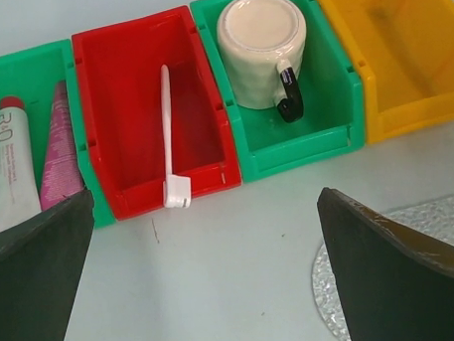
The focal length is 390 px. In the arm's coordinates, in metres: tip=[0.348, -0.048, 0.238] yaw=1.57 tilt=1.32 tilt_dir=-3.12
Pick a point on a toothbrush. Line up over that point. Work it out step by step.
Toothbrush: pixel (177, 187)
Where the gripper would land: (235, 267)
Error right in the picture ≈ -0.046 m
Error up in the picture ≈ 0.061 m
Picture right, in the arm's axes = (cos(yaw), sin(yaw)) = (cos(1.57), sin(1.57)) = (0.001, 1.000)
Picture up, in the arm's axes = (-sin(yaw), cos(yaw)) = (-1.000, 0.001)
Move = error right * picture right + error up * picture up = -0.046 * (0.001, 1.000) + 0.061 * (-1.000, 0.001) = (-0.061, -0.046) m
Goal = tip + move = (0.348, -0.048) + (-0.061, -0.046) = (0.287, -0.094) m
Distance to move = sqrt((-0.061)^2 + (-0.046)^2) = 0.076 m
Lined up already (within 0.02 m)? 0.076 >= 0.02, so no
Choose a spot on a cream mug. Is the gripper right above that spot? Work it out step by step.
Cream mug: pixel (261, 29)
Where the gripper would land: (235, 267)
Error right in the picture ≈ 0.036 m
Error up in the picture ≈ 0.203 m
Picture right, in the arm's axes = (cos(yaw), sin(yaw)) = (cos(1.57), sin(1.57)) = (0.001, 1.000)
Picture up, in the arm's axes = (-sin(yaw), cos(yaw)) = (-1.000, 0.001)
Move = error right * picture right + error up * picture up = 0.036 * (0.001, 1.000) + 0.203 * (-1.000, 0.001) = (-0.203, 0.036) m
Goal = tip + move = (0.348, -0.048) + (-0.203, 0.036) = (0.145, -0.012) m
Distance to move = sqrt((-0.203)^2 + 0.036^2) = 0.206 m
Lined up (within 0.02 m)? 0.206 >= 0.02, so no
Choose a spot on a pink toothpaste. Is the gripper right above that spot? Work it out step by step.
Pink toothpaste: pixel (63, 182)
Where the gripper would land: (235, 267)
Error right in the picture ≈ -0.155 m
Error up in the picture ≈ 0.072 m
Picture right, in the arm's axes = (cos(yaw), sin(yaw)) = (cos(1.57), sin(1.57)) = (0.001, 1.000)
Picture up, in the arm's axes = (-sin(yaw), cos(yaw)) = (-1.000, 0.001)
Move = error right * picture right + error up * picture up = -0.155 * (0.001, 1.000) + 0.072 * (-1.000, 0.001) = (-0.072, -0.155) m
Goal = tip + move = (0.348, -0.048) + (-0.072, -0.155) = (0.276, -0.203) m
Distance to move = sqrt((-0.072)^2 + (-0.155)^2) = 0.171 m
Lined up (within 0.02 m)? 0.171 >= 0.02, so no
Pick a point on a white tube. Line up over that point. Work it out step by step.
White tube: pixel (14, 190)
Where the gripper would land: (235, 267)
Error right in the picture ≈ -0.199 m
Error up in the picture ≈ 0.065 m
Picture right, in the arm's axes = (cos(yaw), sin(yaw)) = (cos(1.57), sin(1.57)) = (0.001, 1.000)
Picture up, in the arm's axes = (-sin(yaw), cos(yaw)) = (-1.000, 0.001)
Move = error right * picture right + error up * picture up = -0.199 * (0.001, 1.000) + 0.065 * (-1.000, 0.001) = (-0.065, -0.199) m
Goal = tip + move = (0.348, -0.048) + (-0.065, -0.199) = (0.283, -0.247) m
Distance to move = sqrt((-0.065)^2 + (-0.199)^2) = 0.209 m
Lined up already (within 0.02 m)? 0.209 >= 0.02, so no
